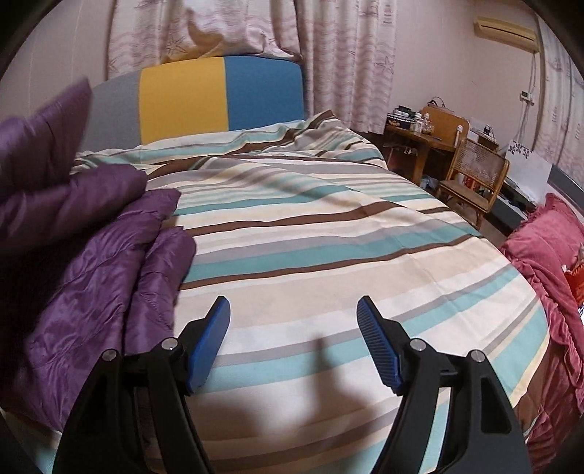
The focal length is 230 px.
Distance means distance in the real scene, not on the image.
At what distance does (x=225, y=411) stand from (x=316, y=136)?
0.872m

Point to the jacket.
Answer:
(102, 263)

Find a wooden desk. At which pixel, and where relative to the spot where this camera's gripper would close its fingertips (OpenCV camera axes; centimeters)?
(420, 142), offset (78.1, -65.6, 97.4)

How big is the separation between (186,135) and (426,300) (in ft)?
3.115

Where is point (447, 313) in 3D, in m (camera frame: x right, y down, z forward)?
(0.149, 0.066, 0.169)

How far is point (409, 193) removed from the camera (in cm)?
37.3

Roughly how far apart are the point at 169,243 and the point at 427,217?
0.330 meters

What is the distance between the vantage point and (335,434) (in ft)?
0.315

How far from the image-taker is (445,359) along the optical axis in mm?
64

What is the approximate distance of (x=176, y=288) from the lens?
0.545ft

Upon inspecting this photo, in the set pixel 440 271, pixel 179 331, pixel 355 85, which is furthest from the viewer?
pixel 355 85

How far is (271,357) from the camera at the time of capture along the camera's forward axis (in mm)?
139

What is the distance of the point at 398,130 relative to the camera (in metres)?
1.171

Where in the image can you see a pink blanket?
[540, 255]

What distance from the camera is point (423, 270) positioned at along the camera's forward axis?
216 millimetres

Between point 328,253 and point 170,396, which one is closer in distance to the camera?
point 170,396

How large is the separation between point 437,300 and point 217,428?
0.215 meters

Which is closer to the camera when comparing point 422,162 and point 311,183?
point 311,183

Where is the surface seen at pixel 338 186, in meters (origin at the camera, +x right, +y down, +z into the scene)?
(0.069, -0.086, 0.320)

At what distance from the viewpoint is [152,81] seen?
0.608m

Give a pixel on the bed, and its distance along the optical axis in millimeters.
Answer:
(329, 237), 252 millimeters
